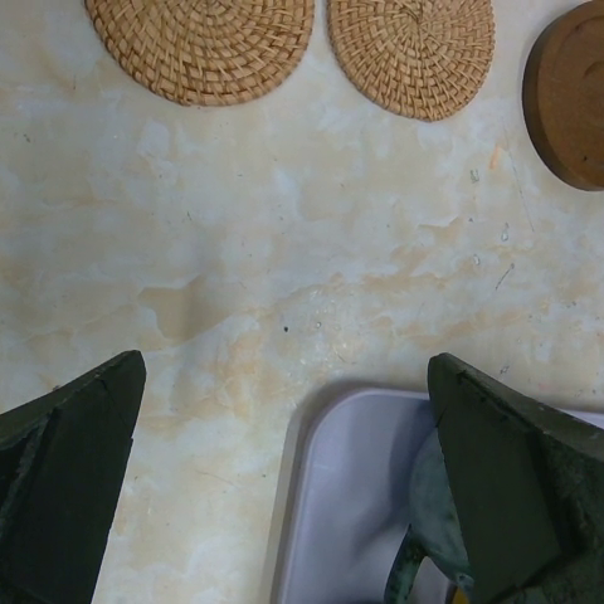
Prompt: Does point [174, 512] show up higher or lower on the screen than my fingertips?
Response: lower

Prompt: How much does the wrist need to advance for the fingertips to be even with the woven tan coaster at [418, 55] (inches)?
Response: ~7.2 inches

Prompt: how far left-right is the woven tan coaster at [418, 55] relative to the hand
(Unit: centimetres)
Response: 6.8 centimetres to the right

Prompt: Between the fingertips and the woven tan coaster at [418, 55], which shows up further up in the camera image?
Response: the woven tan coaster at [418, 55]

